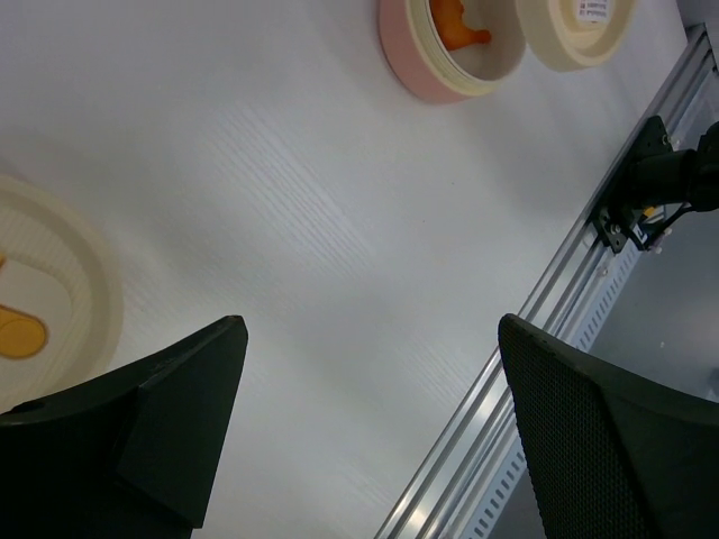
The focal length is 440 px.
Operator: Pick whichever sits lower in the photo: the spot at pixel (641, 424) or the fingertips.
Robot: the spot at pixel (641, 424)
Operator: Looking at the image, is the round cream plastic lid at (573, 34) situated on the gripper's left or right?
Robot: right
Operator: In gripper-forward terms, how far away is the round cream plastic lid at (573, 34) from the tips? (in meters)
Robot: about 0.21 meters
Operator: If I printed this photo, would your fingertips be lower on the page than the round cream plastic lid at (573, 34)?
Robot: yes
